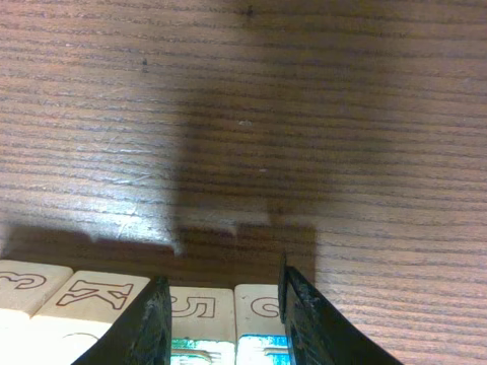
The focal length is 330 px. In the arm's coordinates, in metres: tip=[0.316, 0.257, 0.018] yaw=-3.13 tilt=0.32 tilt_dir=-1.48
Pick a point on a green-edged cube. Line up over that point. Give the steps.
Green-edged cube: at (203, 319)
Spot straight below the gripper: (219, 267)
Error right in the picture ≈ -0.005 m
Error up in the picture ≈ -0.010 m
Picture right, in the arm's axes = (cos(yaw), sin(yaw)) = (cos(-3.13), sin(-3.13)) = (-1.000, -0.012)
Picture up, in the arm's axes = (-sin(yaw), cos(yaw)) = (0.012, -1.000)
Move = error right × picture right + error up × picture up = -0.005 × (-1.000, -0.012) + (-0.010) × (0.012, -1.000) = (0.005, 0.010) m
Goal = tip + move = (0.316, 0.257) + (0.005, 0.010) = (0.321, 0.267) m
Distance to move = √(0.005² + 0.010²) = 0.011 m
Lined up already (within 0.02 m)? 0.011 < 0.02, so yes
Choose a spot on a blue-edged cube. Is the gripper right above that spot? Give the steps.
Blue-edged cube: at (258, 316)
Spot straight below the gripper: (219, 267)
Error right in the picture ≈ 0.012 m
Error up in the picture ≈ -0.008 m
Picture right, in the arm's axes = (cos(yaw), sin(yaw)) = (cos(-3.13), sin(-3.13)) = (-1.000, -0.012)
Picture up, in the arm's axes = (-sin(yaw), cos(yaw)) = (0.012, -1.000)
Move = error right × picture right + error up × picture up = 0.012 × (-1.000, -0.012) + (-0.008) × (0.012, -1.000) = (-0.012, 0.008) m
Goal = tip + move = (0.316, 0.257) + (-0.012, 0.008) = (0.304, 0.265) m
Distance to move = √((-0.012)² + 0.008²) = 0.014 m
Lined up (within 0.02 m)? 0.014 < 0.02, so yes
